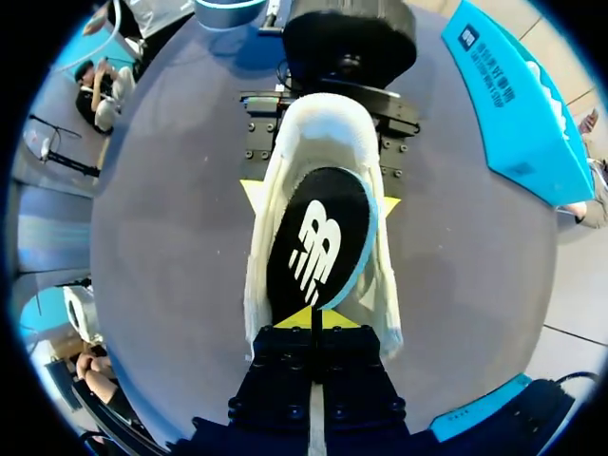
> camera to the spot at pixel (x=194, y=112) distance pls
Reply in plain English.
About 18.9 centimetres from the camera.
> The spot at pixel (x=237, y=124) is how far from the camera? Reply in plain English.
Roughly 18.9 centimetres.
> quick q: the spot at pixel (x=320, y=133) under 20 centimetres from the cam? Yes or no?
Yes.
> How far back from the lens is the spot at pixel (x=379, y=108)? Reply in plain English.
Maybe 11.2 centimetres.
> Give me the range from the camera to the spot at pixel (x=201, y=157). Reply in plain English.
Somewhere near 18.7 centimetres.
